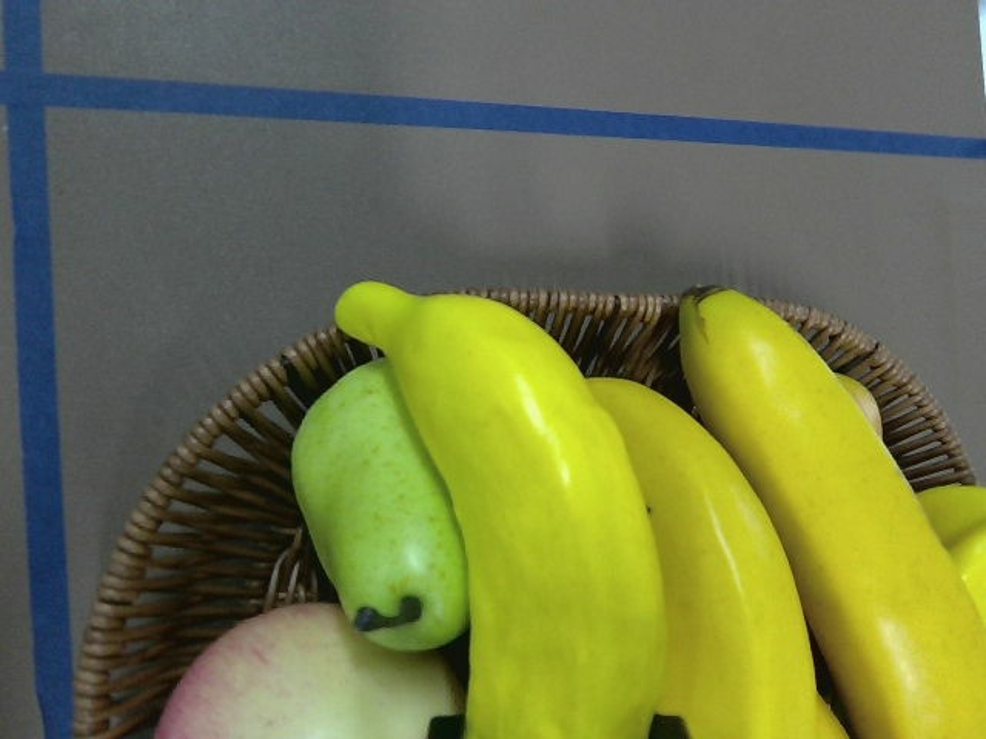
Physically, the green pear is about 6.7 centimetres in length.
The vector from the basket at (201, 522) to the green pear at (378, 508) has a length of 7.0 centimetres.
When the apple and the top banana are compared by camera distance, the farther is the apple.
